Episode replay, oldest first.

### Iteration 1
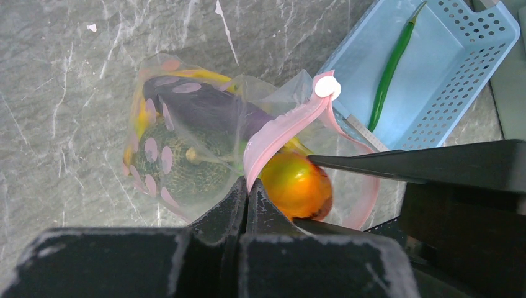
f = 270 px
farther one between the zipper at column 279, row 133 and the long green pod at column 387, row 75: long green pod
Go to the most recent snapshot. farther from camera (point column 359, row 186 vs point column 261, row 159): point column 359, row 186
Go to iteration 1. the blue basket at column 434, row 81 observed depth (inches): 19

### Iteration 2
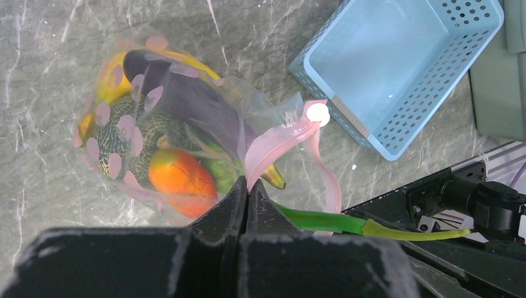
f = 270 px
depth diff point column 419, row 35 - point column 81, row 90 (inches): 5
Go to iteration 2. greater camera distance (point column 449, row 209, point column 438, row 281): point column 449, row 209
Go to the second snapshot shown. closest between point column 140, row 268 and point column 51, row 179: point column 140, row 268

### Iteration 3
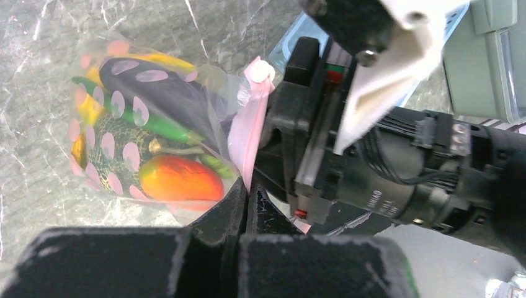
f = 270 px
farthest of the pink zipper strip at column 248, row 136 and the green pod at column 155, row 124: green pod
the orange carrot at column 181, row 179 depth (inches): 9

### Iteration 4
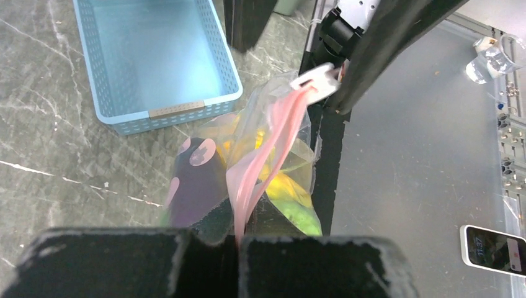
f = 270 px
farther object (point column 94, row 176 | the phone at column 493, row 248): phone at column 493, row 248
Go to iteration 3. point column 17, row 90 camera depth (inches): 13

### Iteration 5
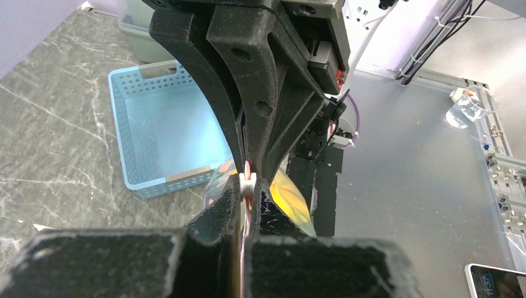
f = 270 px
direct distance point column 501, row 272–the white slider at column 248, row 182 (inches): 26
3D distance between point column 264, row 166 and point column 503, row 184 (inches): 31
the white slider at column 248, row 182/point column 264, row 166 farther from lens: point column 264, row 166
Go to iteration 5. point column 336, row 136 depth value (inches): 26
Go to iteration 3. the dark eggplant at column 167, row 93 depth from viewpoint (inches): 9
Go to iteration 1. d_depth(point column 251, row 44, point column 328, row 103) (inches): 9
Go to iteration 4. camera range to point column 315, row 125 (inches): 21
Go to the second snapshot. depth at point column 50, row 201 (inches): 14
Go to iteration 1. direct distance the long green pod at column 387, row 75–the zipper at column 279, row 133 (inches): 15
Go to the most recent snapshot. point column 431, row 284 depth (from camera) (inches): 20
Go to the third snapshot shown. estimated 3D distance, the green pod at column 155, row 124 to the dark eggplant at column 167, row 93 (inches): 1
